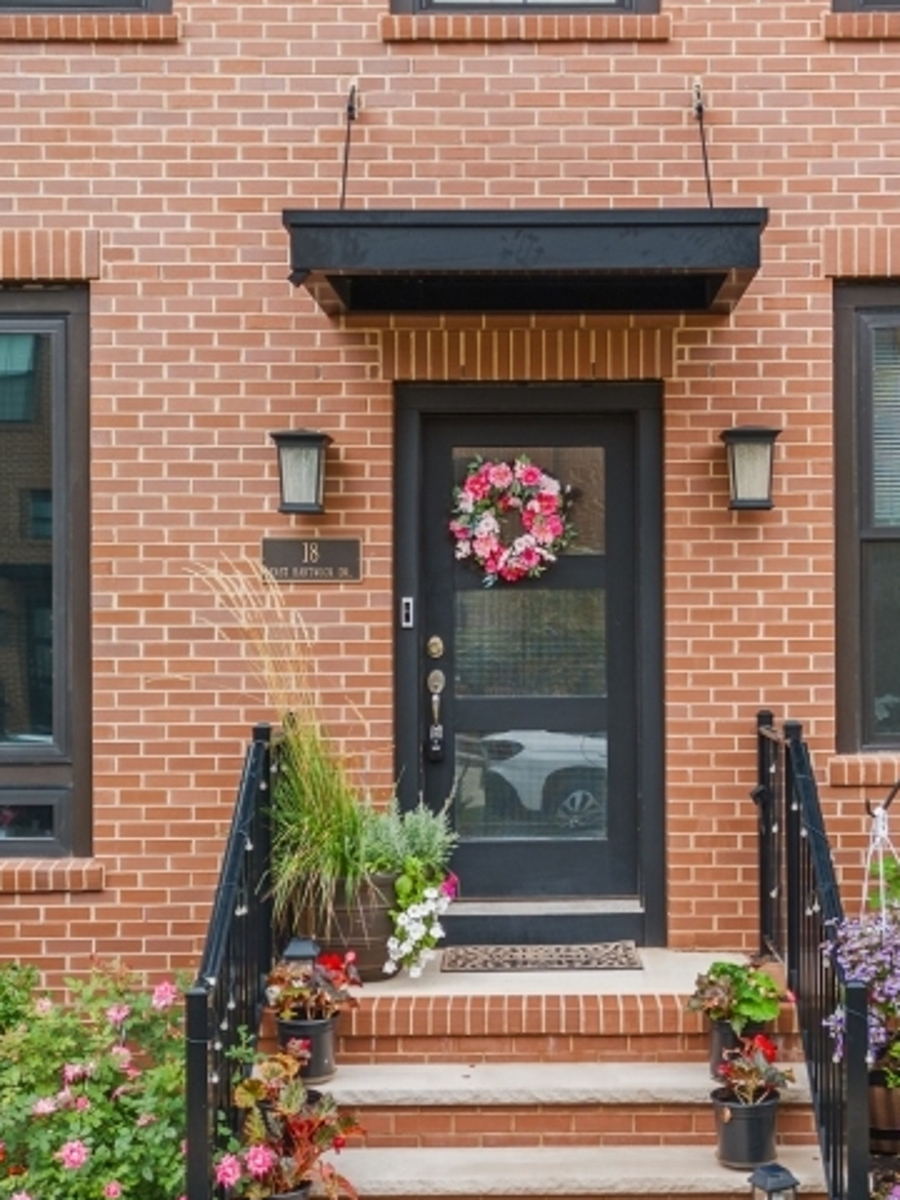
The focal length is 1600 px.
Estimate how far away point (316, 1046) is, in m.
5.18
